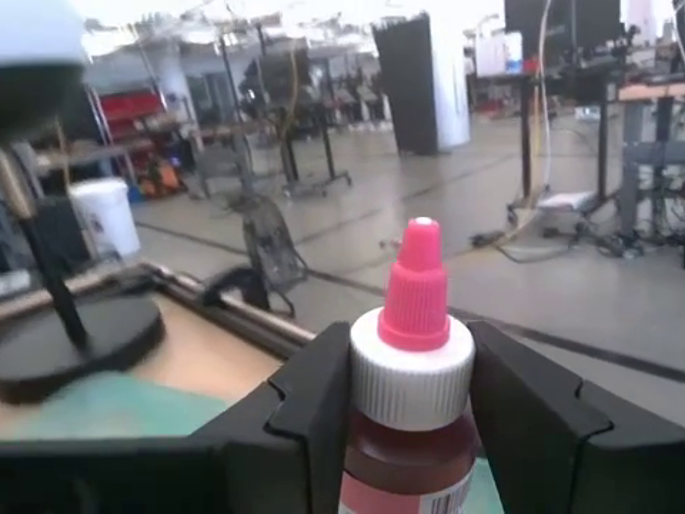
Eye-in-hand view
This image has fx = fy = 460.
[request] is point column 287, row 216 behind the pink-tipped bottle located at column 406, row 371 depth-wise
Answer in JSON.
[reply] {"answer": true}
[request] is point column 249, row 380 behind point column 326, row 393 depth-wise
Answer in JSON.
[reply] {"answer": true}
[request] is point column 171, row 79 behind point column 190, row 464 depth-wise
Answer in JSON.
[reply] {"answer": true}
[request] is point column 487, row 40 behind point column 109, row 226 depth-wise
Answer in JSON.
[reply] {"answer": true}
